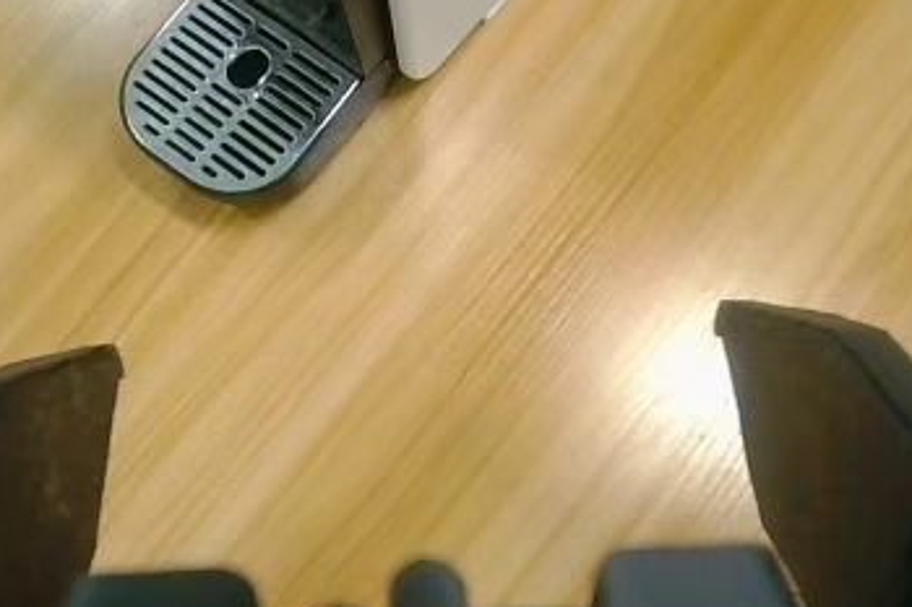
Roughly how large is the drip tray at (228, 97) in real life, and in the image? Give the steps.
Physical size: about 8.3 cm
Opposite edges: (148, 44), (310, 153)
Apparent size = sqrt((310 - 148)^2 + (153 - 44)^2) = 195 px
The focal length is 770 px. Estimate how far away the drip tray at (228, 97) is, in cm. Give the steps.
Depth = focal length * physical size / apparent size = 770 * 8.3 / 195 = 32.8 cm
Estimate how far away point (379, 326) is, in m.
0.315
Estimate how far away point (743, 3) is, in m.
0.330
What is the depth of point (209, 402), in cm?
31.3
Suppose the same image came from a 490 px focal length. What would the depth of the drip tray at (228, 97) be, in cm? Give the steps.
Depth = focal length * physical size / apparent size = 490 * 8.3 / 195 = 20.9 cm
